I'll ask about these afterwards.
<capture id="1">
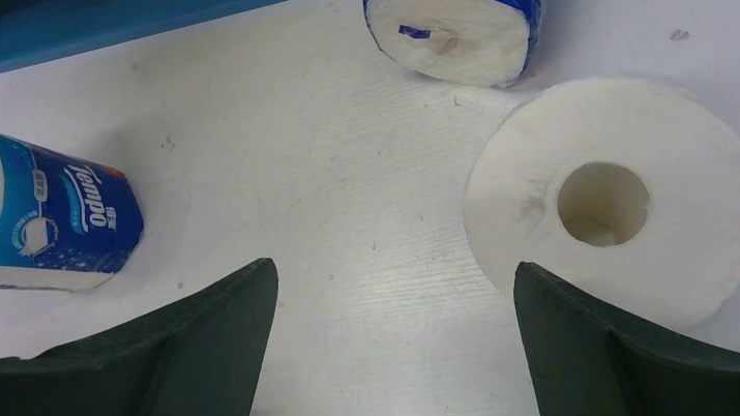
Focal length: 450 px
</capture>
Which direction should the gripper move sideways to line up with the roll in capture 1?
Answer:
Right
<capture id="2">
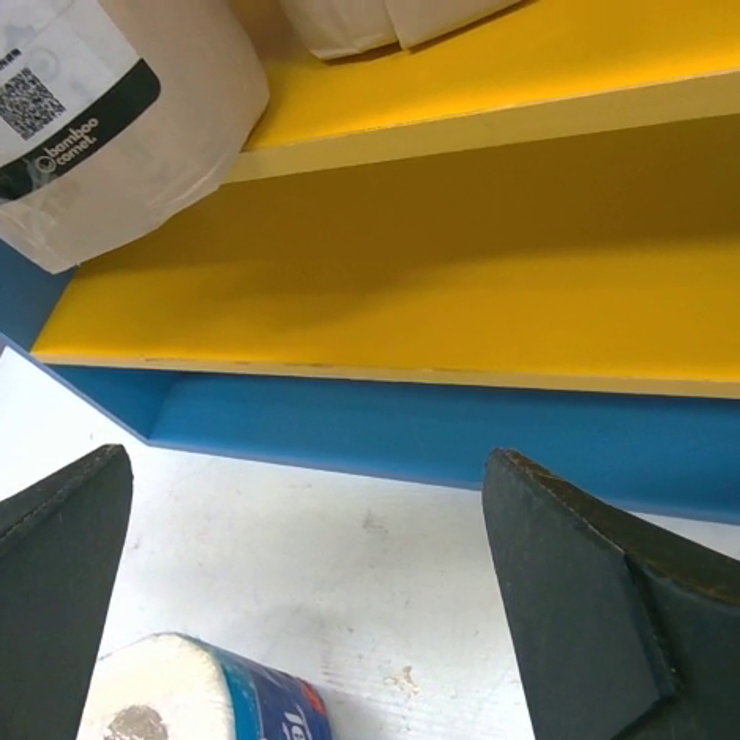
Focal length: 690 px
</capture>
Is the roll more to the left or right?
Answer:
Left
